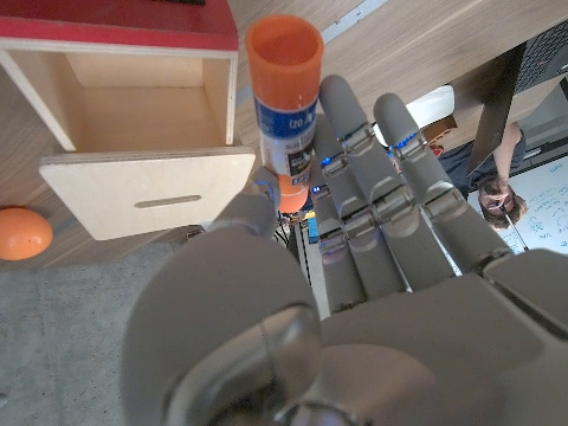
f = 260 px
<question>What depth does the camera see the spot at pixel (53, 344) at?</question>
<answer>751 millimeters</answer>
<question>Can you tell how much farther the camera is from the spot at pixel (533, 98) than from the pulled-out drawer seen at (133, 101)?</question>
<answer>527 millimeters</answer>
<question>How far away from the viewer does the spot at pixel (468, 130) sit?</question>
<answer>893 millimeters</answer>
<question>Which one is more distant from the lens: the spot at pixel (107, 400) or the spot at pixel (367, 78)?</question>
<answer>The spot at pixel (107, 400)</answer>
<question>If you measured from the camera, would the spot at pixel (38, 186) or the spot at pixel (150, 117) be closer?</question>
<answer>The spot at pixel (150, 117)</answer>
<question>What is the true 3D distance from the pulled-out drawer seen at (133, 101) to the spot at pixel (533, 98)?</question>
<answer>1152 millimeters</answer>
